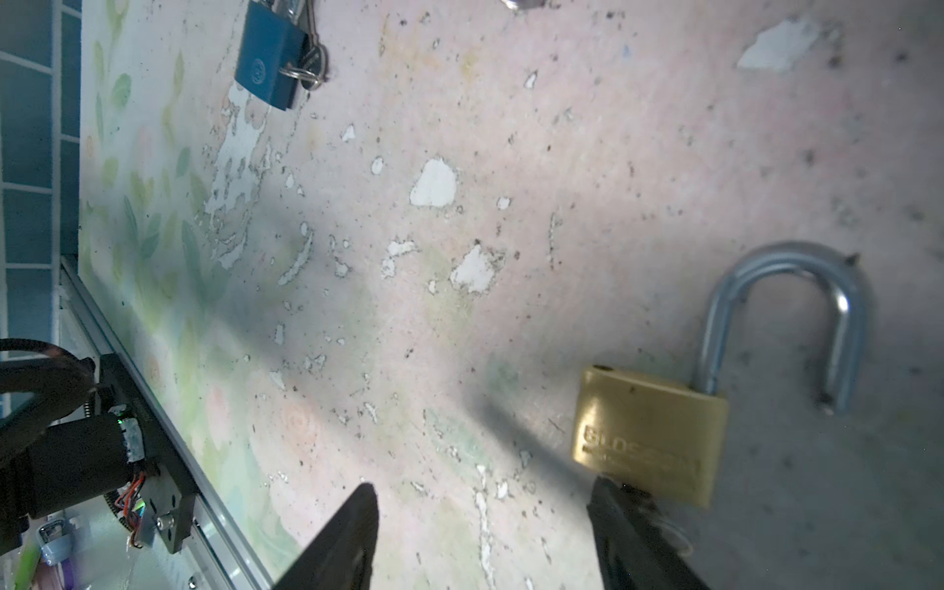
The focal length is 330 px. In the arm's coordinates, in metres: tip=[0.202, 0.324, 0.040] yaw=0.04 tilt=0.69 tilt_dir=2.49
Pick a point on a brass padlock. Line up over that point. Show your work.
Brass padlock: at (650, 425)
Going straight down, the gripper lands at: (517, 458)
Gap right in the image ≈ 0.042 m
Gap up in the image ≈ 0.023 m
Image right, in the arm's axes = (cos(yaw), sin(yaw)) = (cos(0.04), sin(0.04)) = (0.999, 0.040)
Image up, in the arm's axes = (-sin(yaw), cos(yaw)) = (-0.040, 0.999)
Move = gap right × image right + gap up × image up = 0.042 × (0.999, 0.040) + 0.023 × (-0.040, 0.999) = (0.041, 0.025) m
New position = tip + move = (0.202, 0.324) + (0.041, 0.025) = (0.243, 0.349) m
Distance to move = √(0.041² + 0.025²) = 0.048 m
Lined up before moving (within 0.02 m)? 0.048 ≥ 0.02, so no
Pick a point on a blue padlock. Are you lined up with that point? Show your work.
Blue padlock: at (273, 40)
Going straight down, the gripper lands at: (517, 458)
Gap right in the image ≈ -0.112 m
Gap up in the image ≈ 0.161 m
Image right, in the arm's axes = (cos(yaw), sin(yaw)) = (cos(0.04), sin(0.04)) = (0.999, 0.040)
Image up, in the arm's axes = (-sin(yaw), cos(yaw)) = (-0.040, 0.999)
Move = gap right × image right + gap up × image up = -0.112 × (0.999, 0.040) + 0.161 × (-0.040, 0.999) = (-0.118, 0.156) m
New position = tip + move = (0.202, 0.324) + (-0.118, 0.156) = (0.084, 0.480) m
Distance to move = √((-0.118)² + 0.156²) = 0.196 m
Lined up (within 0.02 m)? 0.196 ≥ 0.02, so no
